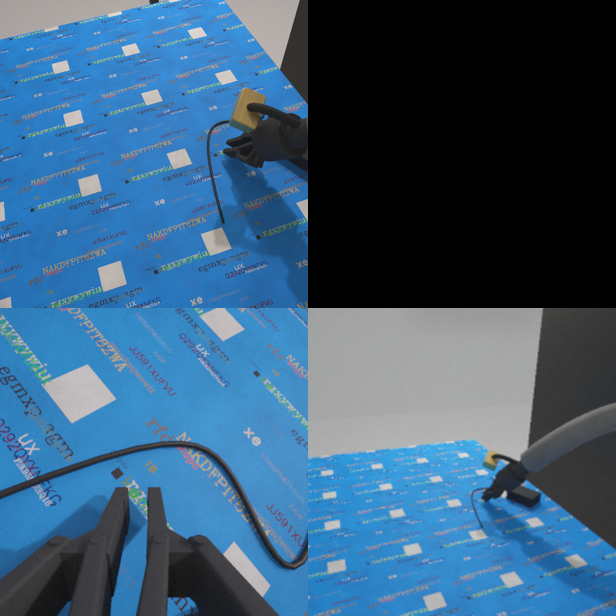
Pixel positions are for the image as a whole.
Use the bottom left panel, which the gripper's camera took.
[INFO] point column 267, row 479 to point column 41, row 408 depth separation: 27 mm
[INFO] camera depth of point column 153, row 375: 176 mm
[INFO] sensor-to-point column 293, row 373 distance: 223 mm
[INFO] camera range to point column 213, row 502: 152 mm
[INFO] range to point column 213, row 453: 160 mm
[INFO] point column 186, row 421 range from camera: 169 mm
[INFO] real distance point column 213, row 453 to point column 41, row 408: 132 mm
